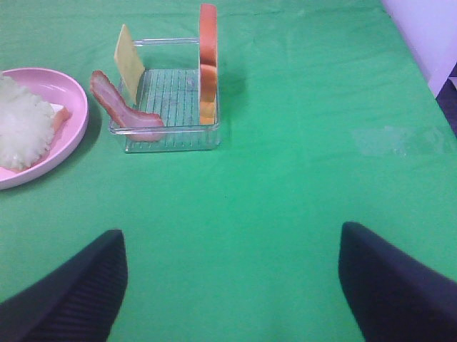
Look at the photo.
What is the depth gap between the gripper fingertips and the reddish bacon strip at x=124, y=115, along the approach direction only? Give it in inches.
13.2 inches.
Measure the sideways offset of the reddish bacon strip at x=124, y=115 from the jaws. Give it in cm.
12.2 centimeters left.
